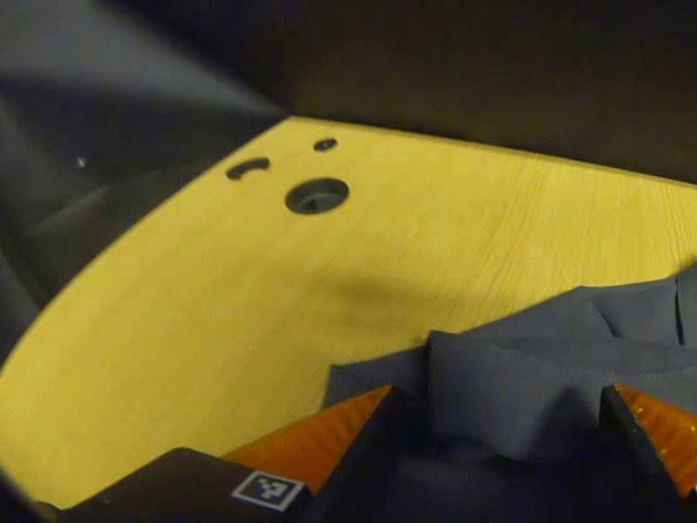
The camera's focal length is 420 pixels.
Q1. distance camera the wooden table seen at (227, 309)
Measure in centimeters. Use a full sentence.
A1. The depth of the wooden table seen at (227, 309) is 26.7 cm.

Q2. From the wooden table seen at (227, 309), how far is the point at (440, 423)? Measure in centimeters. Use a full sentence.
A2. A straight line from the wooden table seen at (227, 309) to the point at (440, 423) would be 16.0 cm long.

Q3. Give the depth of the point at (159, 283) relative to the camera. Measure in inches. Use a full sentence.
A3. In camera coordinates, the point at (159, 283) has a depth of 11.8 in.

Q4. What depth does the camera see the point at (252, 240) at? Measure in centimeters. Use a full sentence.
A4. The z-distance from the camera to the point at (252, 240) is 31.3 cm.

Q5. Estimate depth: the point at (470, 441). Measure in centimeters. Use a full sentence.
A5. The range from the camera to the point at (470, 441) is 15.8 cm.

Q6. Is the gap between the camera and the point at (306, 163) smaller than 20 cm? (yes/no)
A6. No

